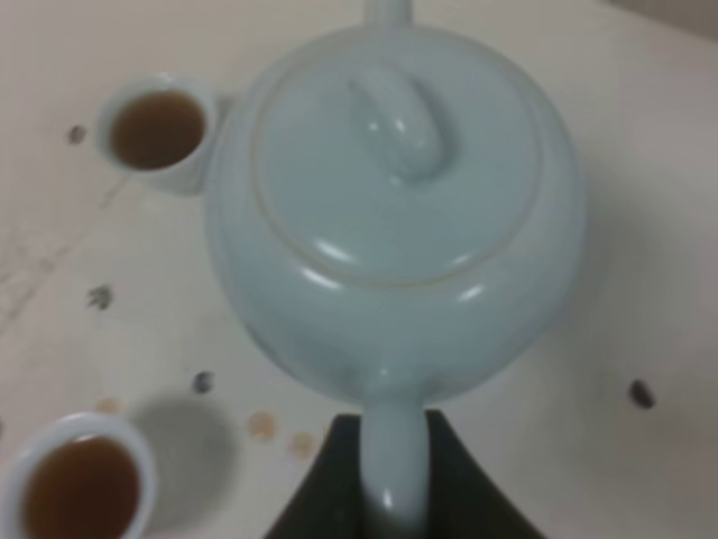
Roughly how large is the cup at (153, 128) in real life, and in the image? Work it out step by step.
Physical size: about 5.4 cm
Endpoints: (99, 114), (211, 144)
Size in the image = sqrt((211 - 99)^2 + (144 - 114)^2) = 116 px
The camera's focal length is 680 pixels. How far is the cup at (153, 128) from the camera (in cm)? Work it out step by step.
Distance from the camera = focal length * physical size / size in the image = 680 * 5.4 / 116 = 31.7 cm
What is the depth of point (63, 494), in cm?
25.4
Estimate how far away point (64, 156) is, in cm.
35.5
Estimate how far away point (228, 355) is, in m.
0.306
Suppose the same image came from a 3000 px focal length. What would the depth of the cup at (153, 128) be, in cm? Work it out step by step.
Distance from the camera = focal length * physical size / size in the image = 3000 * 5.4 / 116 = 139.7 cm
